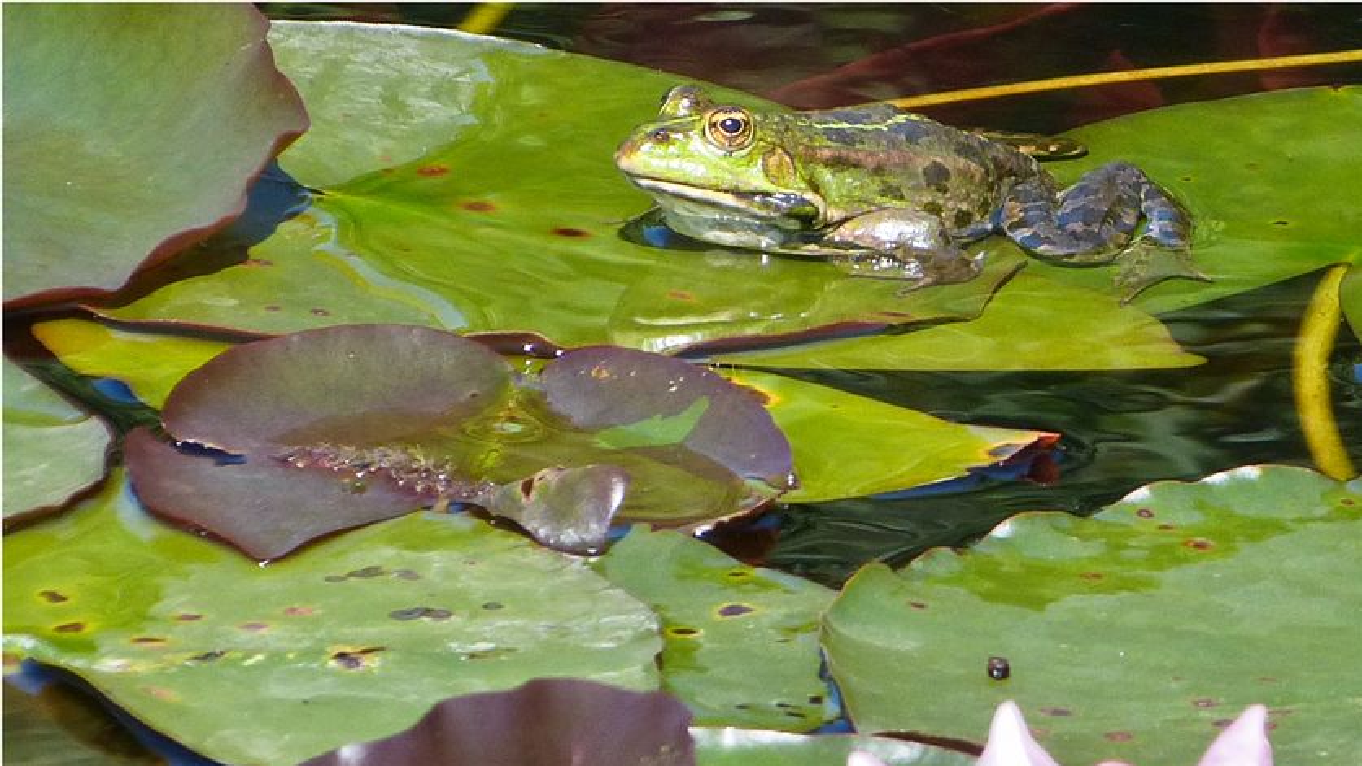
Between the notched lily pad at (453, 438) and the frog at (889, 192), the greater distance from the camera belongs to the frog.
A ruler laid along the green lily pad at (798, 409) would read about 12.0 cm.
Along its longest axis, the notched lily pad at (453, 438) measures 7.4 cm.
